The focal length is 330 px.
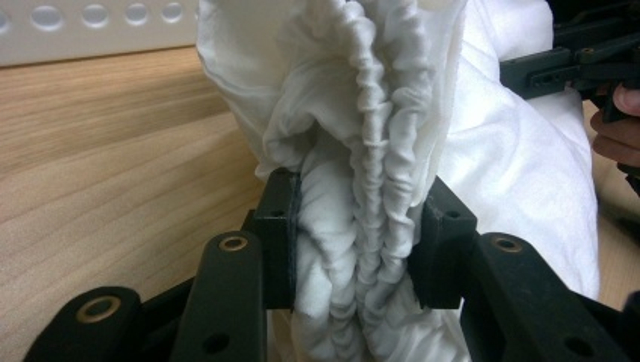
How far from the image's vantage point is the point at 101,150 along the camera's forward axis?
12.2cm

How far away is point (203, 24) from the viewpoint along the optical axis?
9.7cm

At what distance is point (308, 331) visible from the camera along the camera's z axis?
0.085m

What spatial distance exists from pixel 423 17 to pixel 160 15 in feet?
0.392

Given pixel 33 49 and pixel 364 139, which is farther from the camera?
pixel 33 49

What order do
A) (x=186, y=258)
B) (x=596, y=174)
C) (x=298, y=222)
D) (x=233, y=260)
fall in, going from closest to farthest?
(x=233, y=260) → (x=298, y=222) → (x=186, y=258) → (x=596, y=174)

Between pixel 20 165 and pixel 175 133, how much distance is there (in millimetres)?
51

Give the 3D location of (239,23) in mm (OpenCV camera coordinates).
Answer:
(-24, -46, 95)

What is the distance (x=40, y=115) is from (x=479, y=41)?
0.191m

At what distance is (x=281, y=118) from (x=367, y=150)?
28 millimetres

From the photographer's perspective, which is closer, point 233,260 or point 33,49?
point 233,260

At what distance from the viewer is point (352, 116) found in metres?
0.083

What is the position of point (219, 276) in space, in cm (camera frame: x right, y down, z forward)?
(-1.9, 1.8, 6.0)

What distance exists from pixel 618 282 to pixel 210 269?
29.1cm

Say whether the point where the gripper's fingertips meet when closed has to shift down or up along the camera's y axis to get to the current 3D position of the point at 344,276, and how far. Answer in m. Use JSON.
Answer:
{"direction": "down", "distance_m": 0.018}

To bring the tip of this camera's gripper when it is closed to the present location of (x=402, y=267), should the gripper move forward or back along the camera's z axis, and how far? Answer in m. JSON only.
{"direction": "back", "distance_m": 0.030}

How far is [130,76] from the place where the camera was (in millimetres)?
143

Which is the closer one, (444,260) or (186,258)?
(444,260)

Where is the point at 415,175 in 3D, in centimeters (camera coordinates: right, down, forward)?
(2.3, -0.1, 8.0)

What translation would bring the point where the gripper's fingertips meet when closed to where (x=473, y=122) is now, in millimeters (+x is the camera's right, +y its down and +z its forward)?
(51, -30, 15)

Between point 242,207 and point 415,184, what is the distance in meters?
0.079

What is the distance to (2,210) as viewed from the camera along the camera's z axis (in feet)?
0.329

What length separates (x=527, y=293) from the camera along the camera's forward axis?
55mm

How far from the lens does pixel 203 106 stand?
152 mm

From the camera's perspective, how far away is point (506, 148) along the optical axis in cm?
13.4

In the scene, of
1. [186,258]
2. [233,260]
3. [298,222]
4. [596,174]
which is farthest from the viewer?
[596,174]

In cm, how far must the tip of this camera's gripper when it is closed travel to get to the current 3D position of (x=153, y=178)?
7.5
